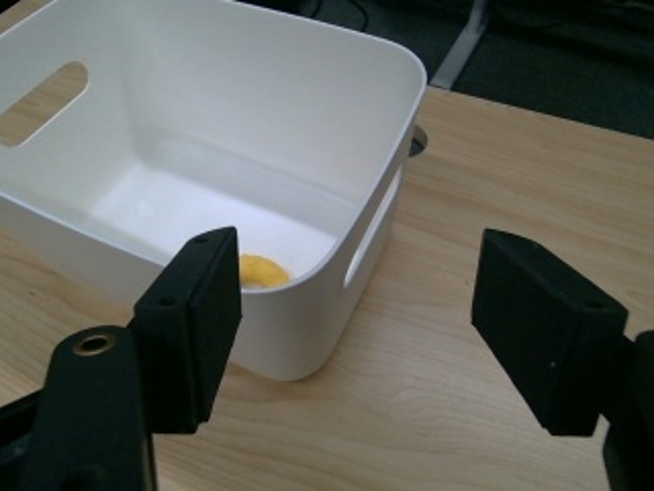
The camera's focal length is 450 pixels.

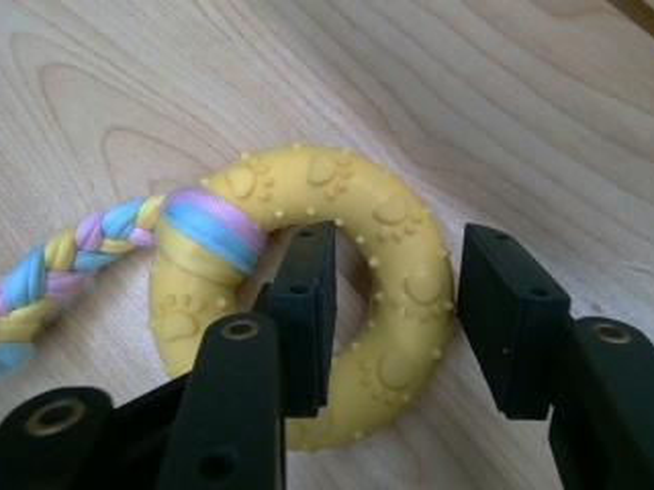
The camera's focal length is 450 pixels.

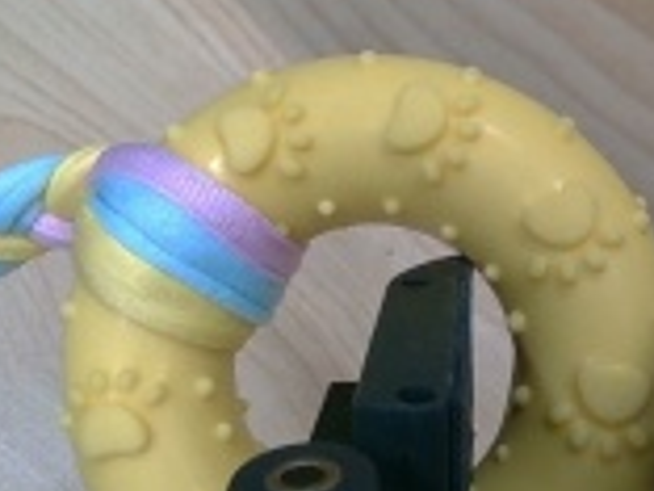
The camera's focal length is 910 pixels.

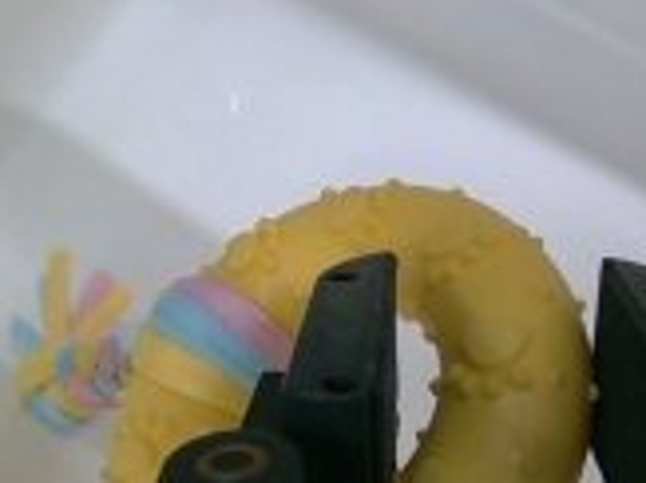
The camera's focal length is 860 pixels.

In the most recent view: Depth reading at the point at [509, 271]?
97 millimetres
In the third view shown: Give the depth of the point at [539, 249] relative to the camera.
93 millimetres
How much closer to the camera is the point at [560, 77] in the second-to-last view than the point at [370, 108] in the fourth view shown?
56 millimetres
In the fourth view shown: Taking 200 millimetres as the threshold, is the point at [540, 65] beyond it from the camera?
yes
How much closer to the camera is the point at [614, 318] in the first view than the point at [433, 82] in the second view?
56 millimetres
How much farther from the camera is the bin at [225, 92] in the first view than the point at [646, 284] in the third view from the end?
250 millimetres
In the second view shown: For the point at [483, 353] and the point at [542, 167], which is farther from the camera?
the point at [542, 167]
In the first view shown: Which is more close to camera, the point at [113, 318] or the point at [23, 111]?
the point at [113, 318]
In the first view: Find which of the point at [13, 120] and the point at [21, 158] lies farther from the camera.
the point at [13, 120]
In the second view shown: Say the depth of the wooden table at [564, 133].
118 millimetres
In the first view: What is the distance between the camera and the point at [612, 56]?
1483 millimetres
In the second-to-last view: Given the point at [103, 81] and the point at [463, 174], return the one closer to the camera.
the point at [463, 174]
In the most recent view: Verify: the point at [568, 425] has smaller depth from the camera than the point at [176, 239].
yes
